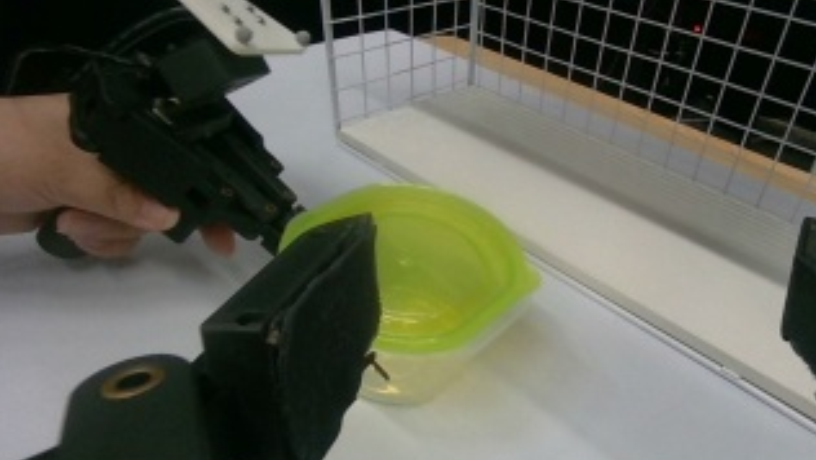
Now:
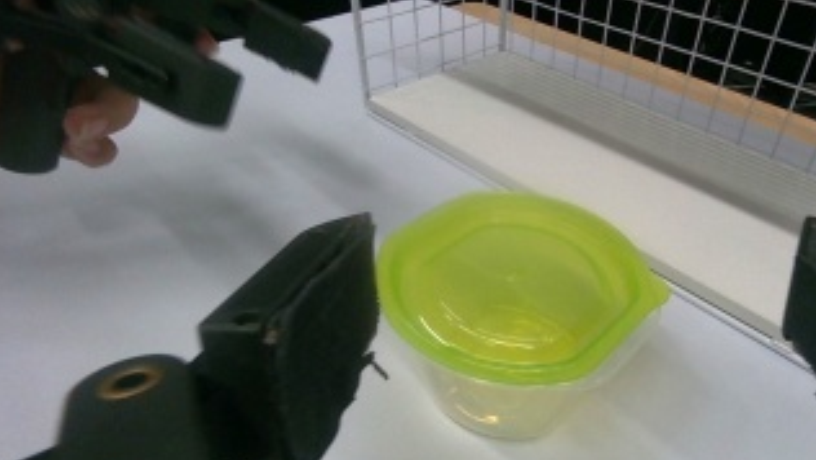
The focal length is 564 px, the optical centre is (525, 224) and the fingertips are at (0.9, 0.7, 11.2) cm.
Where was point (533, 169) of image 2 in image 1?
[497, 200]
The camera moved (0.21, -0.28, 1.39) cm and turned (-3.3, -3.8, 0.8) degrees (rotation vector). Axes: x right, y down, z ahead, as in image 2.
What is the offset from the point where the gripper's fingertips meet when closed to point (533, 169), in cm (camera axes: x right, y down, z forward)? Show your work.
Same point in image 1: (497, 200)
Lens distortion: small
Without the rotation = (497, 200) rotated by (3.3, 3.8, -0.8) degrees = (534, 168)
Shift in x = 534 - 533 = 1 px, too small to triangulate
Depth by eye ~ 37.0 cm
Right of the camera = (x - centre x) * depth / focal length = (533 - 525) * 37.0 / 564 = 0.5 cm
Down from the camera = (y - centre y) * depth / focal length = (169 - 224) * 37.0 / 564 = -3.6 cm
From the fingertips = (right, down, depth) - fingertips = (0.5, -3.6, 37.0) - (0.9, 0.7, 11.2) = (-0.4, -4.3, 25.8) cm
Between the fingers? no
